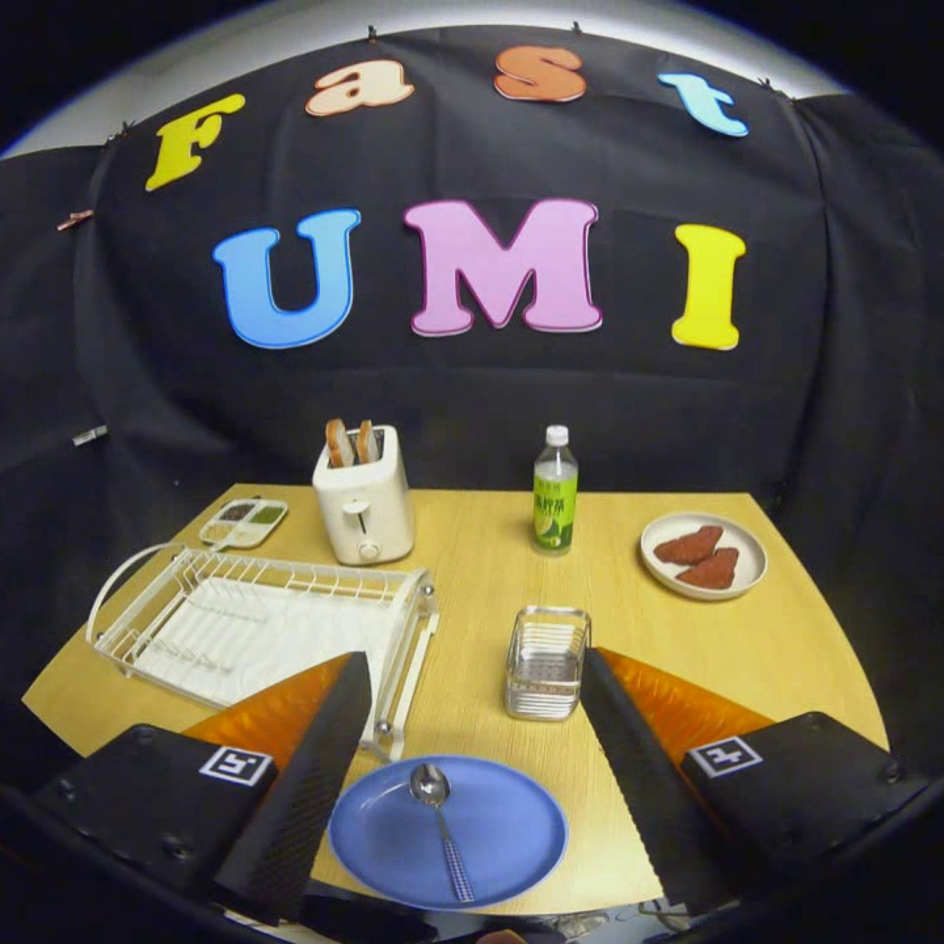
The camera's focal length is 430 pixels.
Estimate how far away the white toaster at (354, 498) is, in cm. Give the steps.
True size ~ 12.6 cm
Edges: (319, 506), (408, 488)
Size in the image = sqrt((408 - 319)**2 + (506 - 488)**2) = 91 px
Distance = focal length * true size / size in the image = 430 * 12.6 / 91 = 59.5 cm
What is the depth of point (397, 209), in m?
0.607
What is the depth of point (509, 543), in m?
0.644
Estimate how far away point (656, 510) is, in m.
0.698
